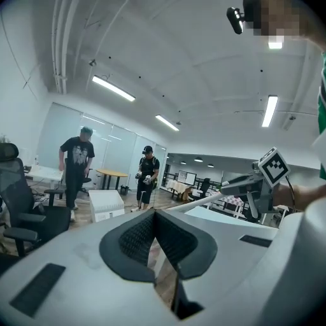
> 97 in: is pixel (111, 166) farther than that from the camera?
yes
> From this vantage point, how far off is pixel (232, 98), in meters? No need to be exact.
2.35 m
